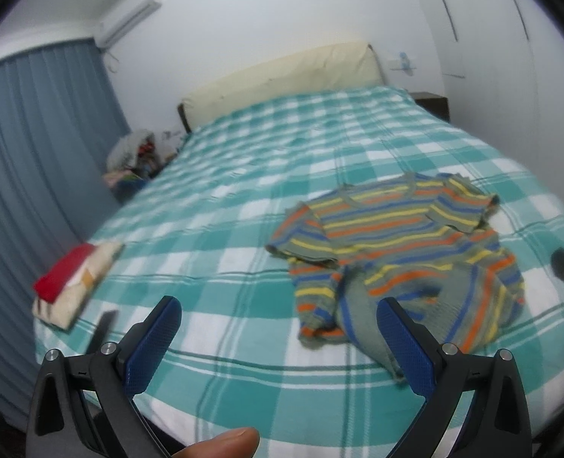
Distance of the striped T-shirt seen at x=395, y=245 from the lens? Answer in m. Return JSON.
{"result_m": 0.346}

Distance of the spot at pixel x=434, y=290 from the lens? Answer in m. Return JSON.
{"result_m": 0.246}

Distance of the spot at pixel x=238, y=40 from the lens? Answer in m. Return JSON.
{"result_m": 1.445}

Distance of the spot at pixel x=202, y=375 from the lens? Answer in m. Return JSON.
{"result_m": 0.259}

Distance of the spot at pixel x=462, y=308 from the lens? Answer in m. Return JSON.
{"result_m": 0.204}

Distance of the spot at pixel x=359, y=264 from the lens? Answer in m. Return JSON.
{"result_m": 0.341}

